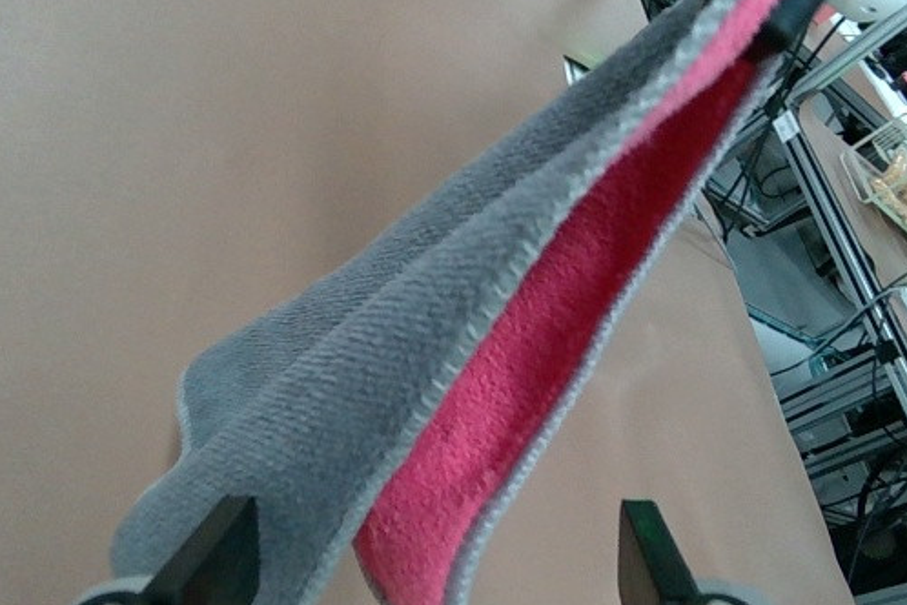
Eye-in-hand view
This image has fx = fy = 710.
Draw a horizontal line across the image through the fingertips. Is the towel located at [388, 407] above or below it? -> above
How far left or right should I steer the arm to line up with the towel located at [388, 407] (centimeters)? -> 0.9 cm to the left
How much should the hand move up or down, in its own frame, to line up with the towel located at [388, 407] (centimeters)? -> 3.2 cm up
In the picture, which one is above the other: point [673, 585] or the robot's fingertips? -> the robot's fingertips
